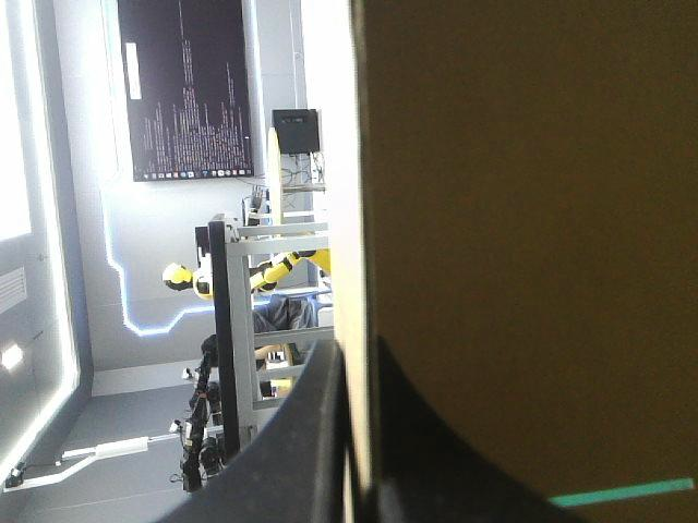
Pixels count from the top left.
the surface at x=58, y=231 depth from viewpoint - 5.15 m
depth to the surface at x=301, y=498 - 0.06 m
the surface at x=185, y=125 vs the surface at x=23, y=479 depth delta - 3.69 m
